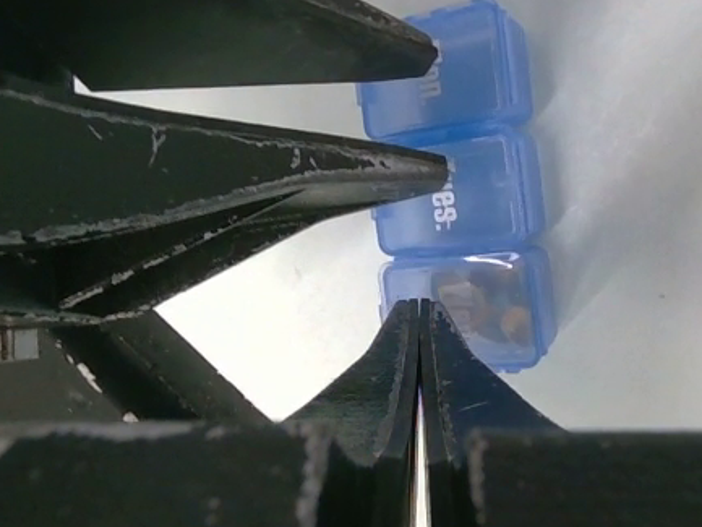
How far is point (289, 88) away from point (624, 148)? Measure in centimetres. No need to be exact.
10 centimetres

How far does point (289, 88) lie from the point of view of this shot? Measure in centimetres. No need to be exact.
20 centimetres

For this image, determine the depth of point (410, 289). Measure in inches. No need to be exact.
6 inches

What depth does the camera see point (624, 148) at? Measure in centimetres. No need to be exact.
15 centimetres

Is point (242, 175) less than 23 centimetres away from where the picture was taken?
Yes

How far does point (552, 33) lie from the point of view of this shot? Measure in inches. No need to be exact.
6 inches

